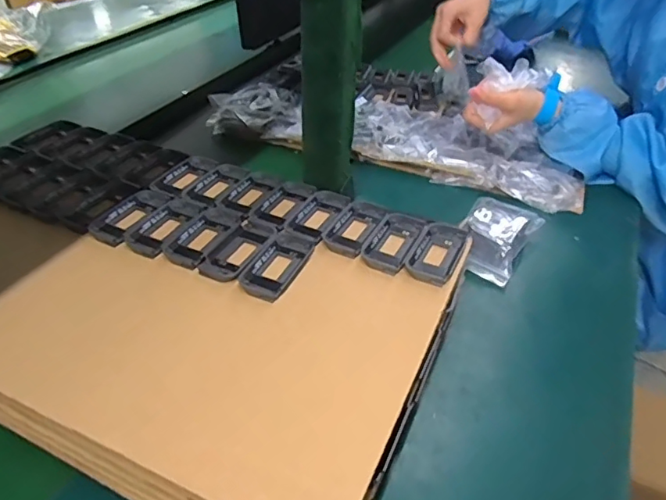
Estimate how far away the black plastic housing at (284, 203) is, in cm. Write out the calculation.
Endpoints: (252, 215), (315, 188)
Physical size ≈ 6.6 cm
Size in pixels = √((315 - 252)² + (215 - 188)²) = 69 px
Focal length ≈ 510 px
Distance = focal length × physical size / size in pixels = 510 × 6.6 / 69 = 48.8 cm
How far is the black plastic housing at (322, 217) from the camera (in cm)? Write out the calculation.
Endpoints: (285, 227), (350, 200)
Physical size ≈ 6.6 cm
Size in pixels = √((350 - 285)² + (227 - 200)²) = 70 px
Distance = focal length × physical size / size in pixels = 510 × 6.6 / 70 = 48.1 cm
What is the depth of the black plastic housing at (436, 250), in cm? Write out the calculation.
Endpoints: (450, 225), (422, 281)
Physical size ≈ 5.4 cm
Size in pixels = √((450 - 422)² + (281 - 225)²) = 63 px
Distance = focal length × physical size / size in pixels = 510 × 5.4 / 63 = 43.7 cm
